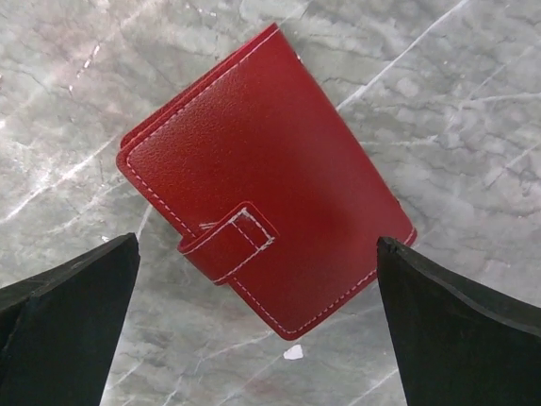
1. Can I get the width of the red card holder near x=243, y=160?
7.9 cm
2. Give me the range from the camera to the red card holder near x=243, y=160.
14.9 cm
